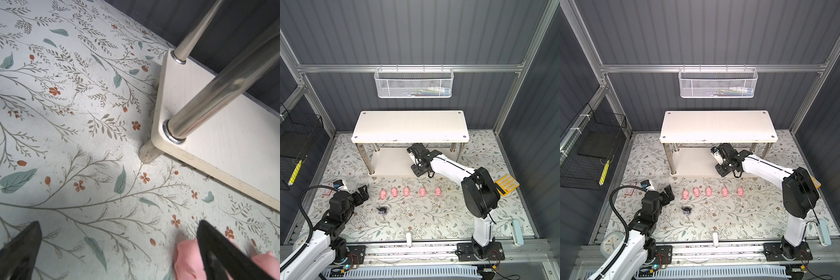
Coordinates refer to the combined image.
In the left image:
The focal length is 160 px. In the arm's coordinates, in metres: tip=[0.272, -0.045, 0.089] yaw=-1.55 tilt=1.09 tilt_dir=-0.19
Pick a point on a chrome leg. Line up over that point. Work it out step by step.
Chrome leg: pixel (222, 92)
Going straight down, the gripper lands at: (88, 239)
Gap right in the picture ≈ 0.066 m
Gap up in the picture ≈ 0.086 m
Picture right, in the arm's axes = (cos(yaw), sin(yaw)) = (cos(-1.55), sin(-1.55)) = (0.021, -1.000)
Picture up, in the arm's axes = (-sin(yaw), cos(yaw)) = (1.000, 0.021)
Move = gap right × picture right + gap up × picture up = 0.066 × (0.021, -1.000) + 0.086 × (1.000, 0.021) = (0.087, -0.064) m
New position = tip + move = (0.272, -0.045) + (0.087, -0.064) = (0.359, -0.109) m
Length of the move = √(0.087² + (-0.064)²) = 0.108 m
Lined up before the move (within 0.02 m)? 0.108 ≥ 0.02, so no
